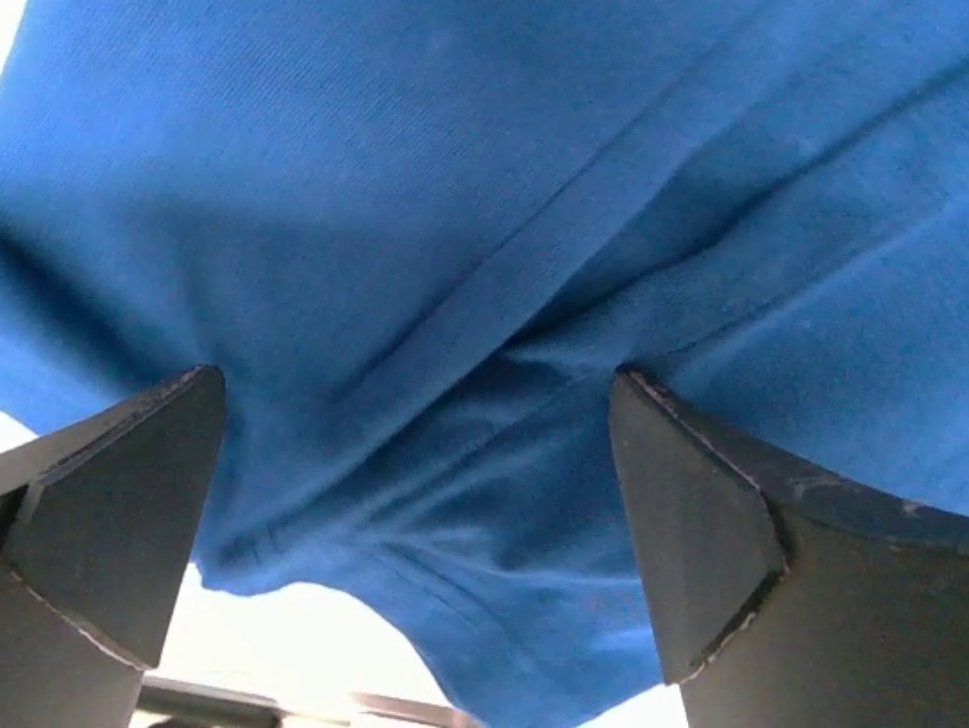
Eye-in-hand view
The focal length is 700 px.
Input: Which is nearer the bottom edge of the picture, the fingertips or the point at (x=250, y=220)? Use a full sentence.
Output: The fingertips are nearer the bottom of the picture than the point at (x=250, y=220).
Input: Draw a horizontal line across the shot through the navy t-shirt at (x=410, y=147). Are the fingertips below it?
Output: Yes.
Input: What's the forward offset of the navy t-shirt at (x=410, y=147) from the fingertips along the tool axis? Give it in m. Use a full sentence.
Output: The fingertips would come level with the navy t-shirt at (x=410, y=147) after a forward move of 0.014 m.
